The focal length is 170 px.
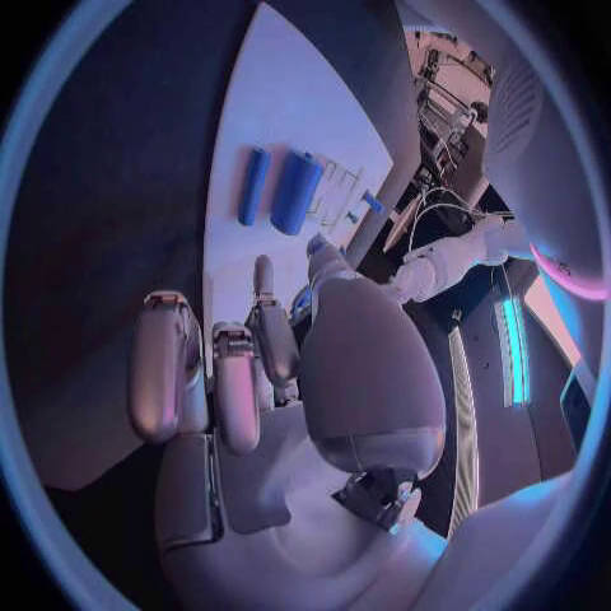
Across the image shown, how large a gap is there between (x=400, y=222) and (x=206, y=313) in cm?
182.0

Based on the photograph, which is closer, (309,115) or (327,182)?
(309,115)

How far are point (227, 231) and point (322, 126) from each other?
0.12 metres

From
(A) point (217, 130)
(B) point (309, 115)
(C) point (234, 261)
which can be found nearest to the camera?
(A) point (217, 130)

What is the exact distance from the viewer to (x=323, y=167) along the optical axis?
157 mm

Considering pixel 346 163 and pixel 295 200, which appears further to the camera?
pixel 346 163

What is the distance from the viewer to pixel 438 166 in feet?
1.64

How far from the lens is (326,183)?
17.8 cm

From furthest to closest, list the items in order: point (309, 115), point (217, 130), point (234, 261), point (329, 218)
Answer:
point (329, 218)
point (234, 261)
point (309, 115)
point (217, 130)

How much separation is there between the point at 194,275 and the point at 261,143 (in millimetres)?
108

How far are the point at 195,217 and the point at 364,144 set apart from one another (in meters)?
0.23

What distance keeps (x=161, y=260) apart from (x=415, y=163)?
0.74 m

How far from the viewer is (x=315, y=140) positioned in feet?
0.45

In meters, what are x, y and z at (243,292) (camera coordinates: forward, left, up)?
(0.214, 0.076, 0.012)

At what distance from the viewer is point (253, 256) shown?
0.19 meters

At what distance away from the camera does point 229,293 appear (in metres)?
0.19

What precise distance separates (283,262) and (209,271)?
0.381 ft

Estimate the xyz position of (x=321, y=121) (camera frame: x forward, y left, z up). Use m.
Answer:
(0.126, -0.018, 0.138)

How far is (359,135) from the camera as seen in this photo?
0.17 meters

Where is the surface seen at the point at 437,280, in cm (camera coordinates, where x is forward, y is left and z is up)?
(35.6, -34.6, 4.7)

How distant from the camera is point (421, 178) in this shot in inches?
23.46

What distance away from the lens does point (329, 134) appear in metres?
0.14

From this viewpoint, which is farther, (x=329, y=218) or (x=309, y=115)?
(x=329, y=218)
